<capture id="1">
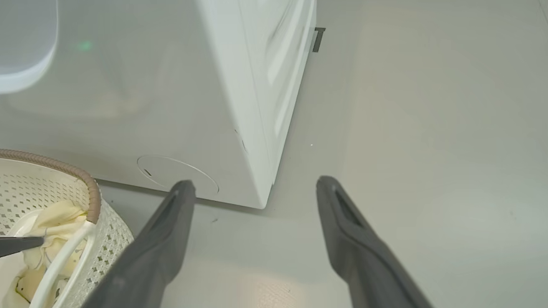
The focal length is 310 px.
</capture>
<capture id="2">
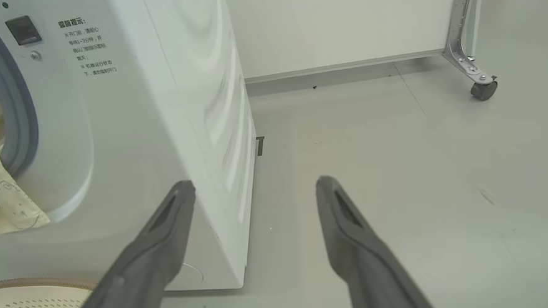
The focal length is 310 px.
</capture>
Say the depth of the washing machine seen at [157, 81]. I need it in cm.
27.3 centimetres
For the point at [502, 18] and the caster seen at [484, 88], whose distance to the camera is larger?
The point at [502, 18]
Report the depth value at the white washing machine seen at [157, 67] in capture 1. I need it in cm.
21.9 centimetres
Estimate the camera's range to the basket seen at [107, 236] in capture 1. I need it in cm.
33.4 centimetres
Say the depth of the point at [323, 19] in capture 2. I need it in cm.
83.0 centimetres
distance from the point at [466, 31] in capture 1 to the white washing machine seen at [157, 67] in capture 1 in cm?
63.3 centimetres
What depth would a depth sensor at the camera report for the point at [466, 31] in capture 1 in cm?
60.9 centimetres
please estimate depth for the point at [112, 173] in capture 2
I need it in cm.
32.8 centimetres
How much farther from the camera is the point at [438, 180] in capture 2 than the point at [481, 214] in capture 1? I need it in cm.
24.9 centimetres
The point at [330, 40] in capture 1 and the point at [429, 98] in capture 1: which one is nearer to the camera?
The point at [429, 98] in capture 1
